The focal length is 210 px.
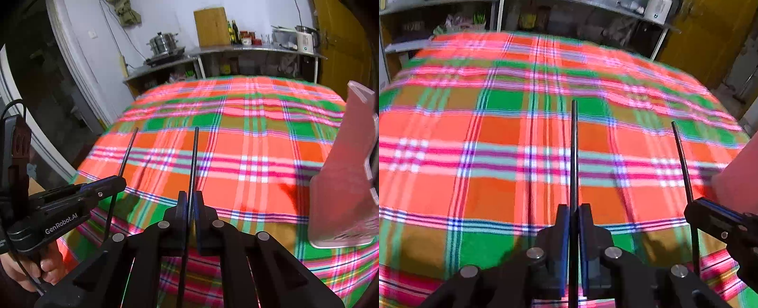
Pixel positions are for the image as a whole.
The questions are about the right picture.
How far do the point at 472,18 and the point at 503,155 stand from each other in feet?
3.53

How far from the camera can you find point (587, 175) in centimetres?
21.6

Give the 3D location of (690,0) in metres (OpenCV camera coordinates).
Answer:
(0.809, -1.027, 0.983)

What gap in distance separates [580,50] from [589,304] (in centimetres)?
46.2

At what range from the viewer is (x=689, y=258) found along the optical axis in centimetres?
17.9

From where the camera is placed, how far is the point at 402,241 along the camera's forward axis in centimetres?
12.7

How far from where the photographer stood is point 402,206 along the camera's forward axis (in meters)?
0.14

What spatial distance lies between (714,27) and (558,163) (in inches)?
69.64

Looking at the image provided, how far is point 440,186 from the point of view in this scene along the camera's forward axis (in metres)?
0.17

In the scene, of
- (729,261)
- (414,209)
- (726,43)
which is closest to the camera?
(414,209)

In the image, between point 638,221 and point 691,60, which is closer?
point 638,221

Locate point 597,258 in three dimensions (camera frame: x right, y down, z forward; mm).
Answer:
(11, 40, 75)

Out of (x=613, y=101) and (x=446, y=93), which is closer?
(x=446, y=93)

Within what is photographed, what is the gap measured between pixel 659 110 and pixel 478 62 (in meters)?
0.31

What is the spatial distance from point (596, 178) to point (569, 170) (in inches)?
1.15

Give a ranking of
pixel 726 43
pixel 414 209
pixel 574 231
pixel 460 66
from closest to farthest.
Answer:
pixel 574 231 → pixel 414 209 → pixel 460 66 → pixel 726 43

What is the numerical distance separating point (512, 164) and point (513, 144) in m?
0.03

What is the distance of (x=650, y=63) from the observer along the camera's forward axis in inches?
20.00

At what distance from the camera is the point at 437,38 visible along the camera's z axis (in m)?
0.37

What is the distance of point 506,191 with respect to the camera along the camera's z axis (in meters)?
0.18

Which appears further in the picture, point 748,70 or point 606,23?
point 748,70

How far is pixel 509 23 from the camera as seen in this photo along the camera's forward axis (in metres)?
1.17

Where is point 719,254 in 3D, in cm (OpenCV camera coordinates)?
(17.7, 11.8, 18.5)
